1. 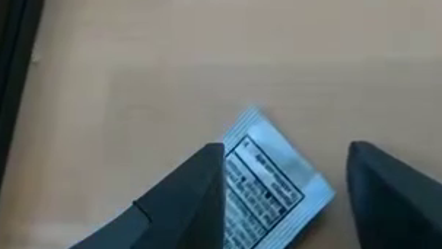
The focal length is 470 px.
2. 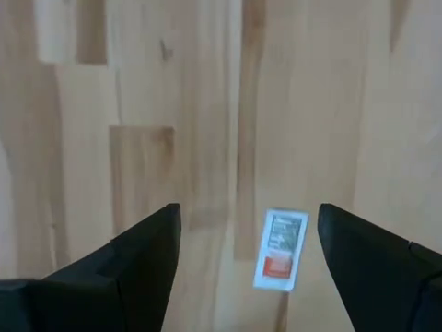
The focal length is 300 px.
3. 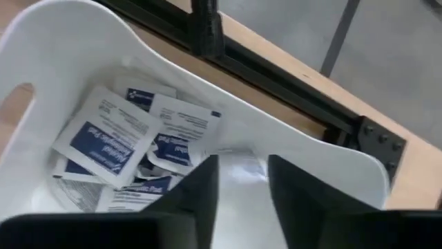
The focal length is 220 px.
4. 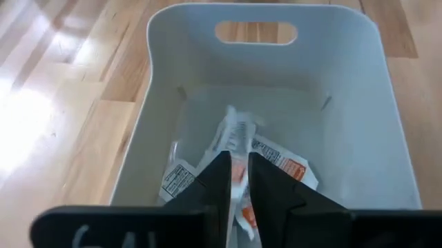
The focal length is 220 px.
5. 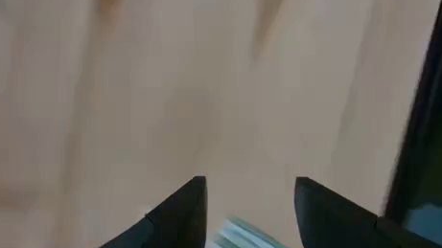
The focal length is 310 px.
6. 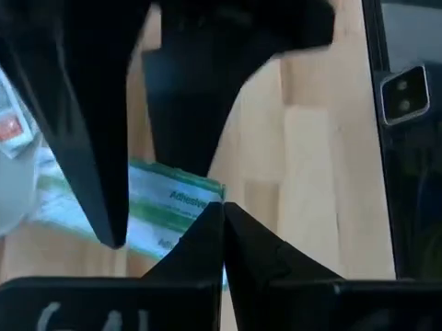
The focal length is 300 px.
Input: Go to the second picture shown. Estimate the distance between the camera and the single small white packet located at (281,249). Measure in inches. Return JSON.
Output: {"answer_in": 8.8}
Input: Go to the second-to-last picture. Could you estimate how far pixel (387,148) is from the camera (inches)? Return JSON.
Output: {"answer_in": 9.0}
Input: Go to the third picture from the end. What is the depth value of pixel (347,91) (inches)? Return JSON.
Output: {"answer_in": 6.1}
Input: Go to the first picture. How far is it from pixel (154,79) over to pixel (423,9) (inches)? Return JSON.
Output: {"answer_in": 2.8}
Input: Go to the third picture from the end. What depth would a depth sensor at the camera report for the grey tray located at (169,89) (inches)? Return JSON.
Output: {"answer_in": 7.0}
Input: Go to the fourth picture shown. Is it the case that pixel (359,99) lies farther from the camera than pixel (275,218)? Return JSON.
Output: {"answer": true}
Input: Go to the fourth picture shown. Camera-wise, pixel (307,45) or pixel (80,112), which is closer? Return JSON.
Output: {"answer": "pixel (307,45)"}
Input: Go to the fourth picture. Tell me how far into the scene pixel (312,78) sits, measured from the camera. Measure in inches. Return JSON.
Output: {"answer_in": 7.2}
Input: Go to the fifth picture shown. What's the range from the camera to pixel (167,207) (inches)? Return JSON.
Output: {"answer_in": 3.1}
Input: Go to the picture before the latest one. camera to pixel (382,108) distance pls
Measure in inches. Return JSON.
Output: {"answer_in": 8.9}
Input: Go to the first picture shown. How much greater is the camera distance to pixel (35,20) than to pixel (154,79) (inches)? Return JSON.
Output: {"answer_in": 0.8}
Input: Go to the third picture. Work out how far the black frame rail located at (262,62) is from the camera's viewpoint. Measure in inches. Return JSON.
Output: {"answer_in": 6.6}
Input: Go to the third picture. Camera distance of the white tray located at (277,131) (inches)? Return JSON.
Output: {"answer_in": 5.6}
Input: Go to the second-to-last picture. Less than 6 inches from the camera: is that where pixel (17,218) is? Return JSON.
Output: {"answer": false}
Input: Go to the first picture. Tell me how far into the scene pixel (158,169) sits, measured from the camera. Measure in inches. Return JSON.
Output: {"answer_in": 4.9}
